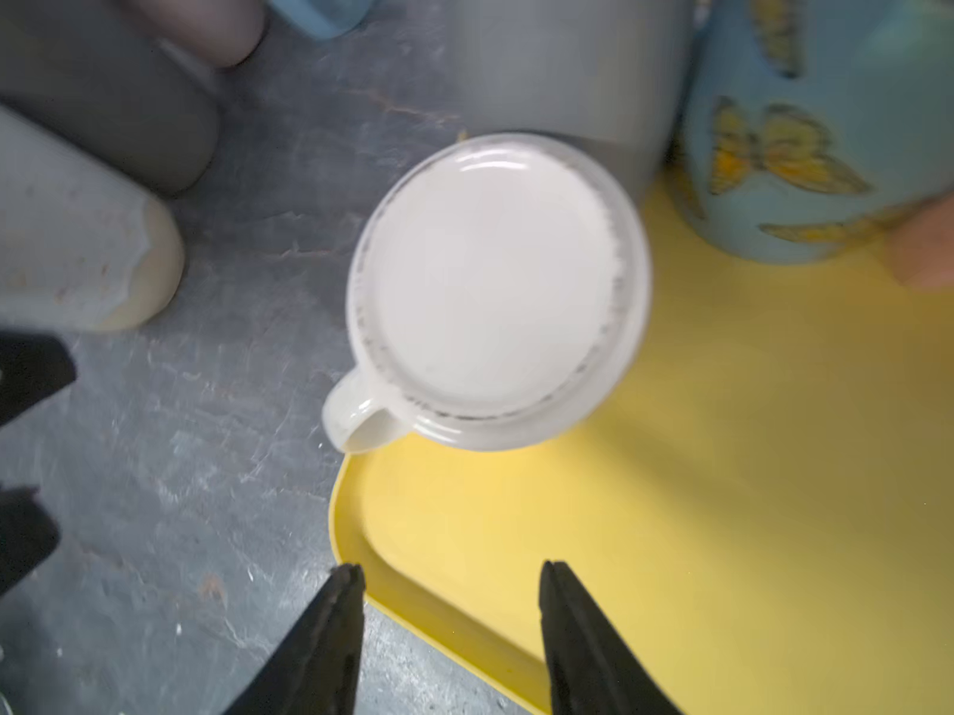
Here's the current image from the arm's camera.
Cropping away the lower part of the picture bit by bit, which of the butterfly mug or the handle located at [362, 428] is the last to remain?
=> The butterfly mug
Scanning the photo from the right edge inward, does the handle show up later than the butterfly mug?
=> Yes
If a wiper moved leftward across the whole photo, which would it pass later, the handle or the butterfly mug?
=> The handle
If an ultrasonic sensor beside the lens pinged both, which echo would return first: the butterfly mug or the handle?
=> The butterfly mug
